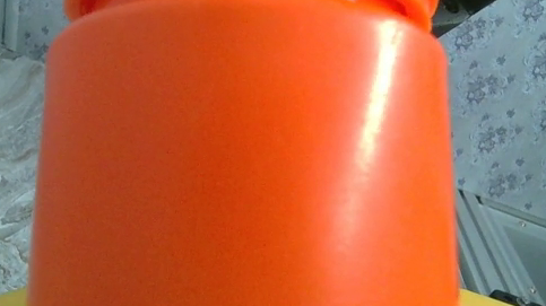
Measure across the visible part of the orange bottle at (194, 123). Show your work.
Actual size ≈ 5.3 cm
Edges: (44, 123), (447, 123)
Size in the image = 447 − 44 = 403 px
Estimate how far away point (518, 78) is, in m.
0.609
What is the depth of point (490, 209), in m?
0.681
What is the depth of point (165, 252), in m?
0.047
